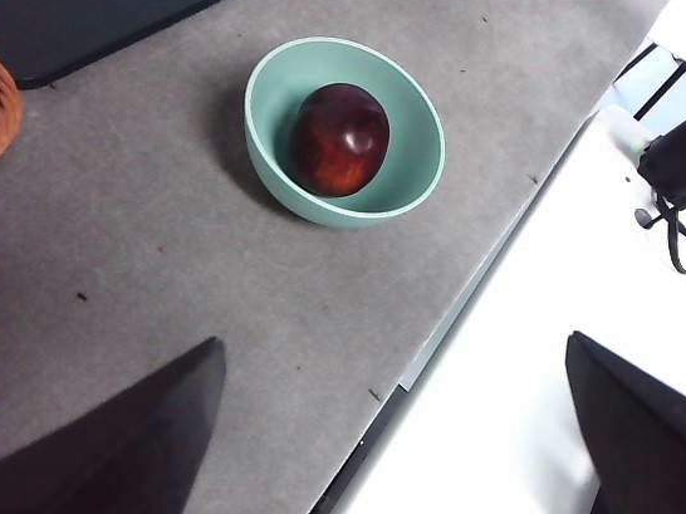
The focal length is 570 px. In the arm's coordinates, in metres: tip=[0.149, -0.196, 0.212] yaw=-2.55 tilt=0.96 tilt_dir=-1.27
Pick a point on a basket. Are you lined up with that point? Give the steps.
Basket: pixel (4, 102)
Spot straight below the gripper: (250, 470)
Offset right in the picture ≈ -0.132 m
Offset up in the picture ≈ 0.127 m
Picture right, in the arm's axes = (cos(yaw), sin(yaw)) = (cos(-2.55), sin(-2.55)) = (-0.830, -0.558)
Picture up, in the arm's axes = (-sin(yaw), cos(yaw)) = (0.558, -0.830)
Move = offset right · picture right + offset up · picture up = -0.132 · (-0.830, -0.558) + 0.127 · (0.558, -0.830) = (0.180, -0.032) m
Goal = tip + move = (0.149, -0.196) + (0.180, -0.032) = (0.329, -0.228) m
Distance to move = √(0.180² + (-0.032)²) = 0.183 m
Lined up (within 0.02 m)? 0.183 ≥ 0.02, so no
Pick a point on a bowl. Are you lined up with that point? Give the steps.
Bowl: pixel (305, 64)
Spot straight below the gripper: (250, 470)
Offset right in the picture ≈ -0.003 m
Offset up in the picture ≈ 0.227 m
Picture right, in the arm's axes = (cos(yaw), sin(yaw)) = (cos(-2.55), sin(-2.55)) = (-0.830, -0.558)
Picture up, in the arm's axes = (-sin(yaw), cos(yaw)) = (0.558, -0.830)
Move = offset right · picture right + offset up · picture up = -0.003 · (-0.830, -0.558) + 0.227 · (0.558, -0.830) = (0.129, -0.187) m
Goal = tip + move = (0.149, -0.196) + (0.129, -0.187) = (0.278, -0.383) m
Distance to move = √(0.129² + (-0.187)²) = 0.227 m
Lined up (within 0.02 m)? 0.227 ≥ 0.02, so no
